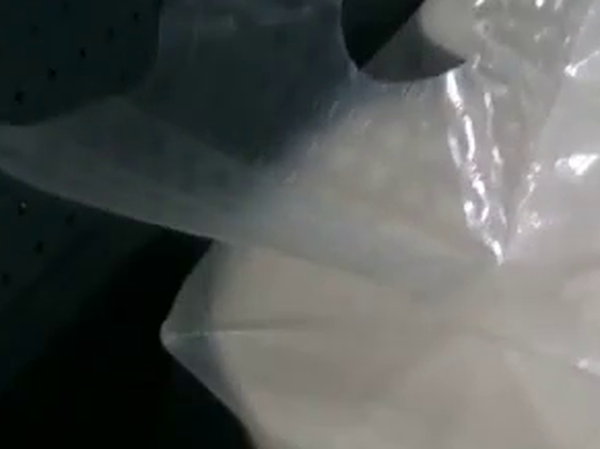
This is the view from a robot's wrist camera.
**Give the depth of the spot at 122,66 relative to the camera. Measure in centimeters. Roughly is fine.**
About 40 centimeters.

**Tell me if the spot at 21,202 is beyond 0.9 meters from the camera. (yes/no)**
No.

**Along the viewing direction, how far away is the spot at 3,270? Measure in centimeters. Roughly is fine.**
About 34 centimeters.

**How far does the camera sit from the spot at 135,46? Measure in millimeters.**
About 405 millimeters.

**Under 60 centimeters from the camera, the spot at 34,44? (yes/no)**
Yes.

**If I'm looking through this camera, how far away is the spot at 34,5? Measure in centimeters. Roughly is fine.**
About 35 centimeters.

